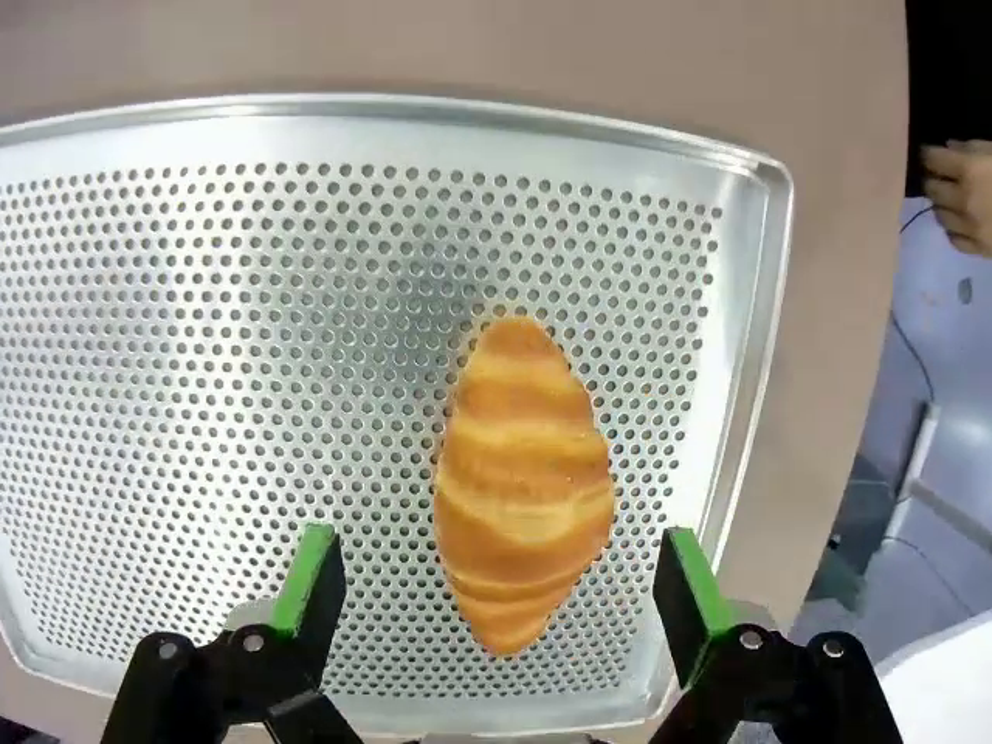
**Question:** Please work out how wide the bread @ x=521, y=479 is. Reply in plain English.
**Answer:** The width across the bread @ x=521, y=479 works out to 6.4 centimetres.

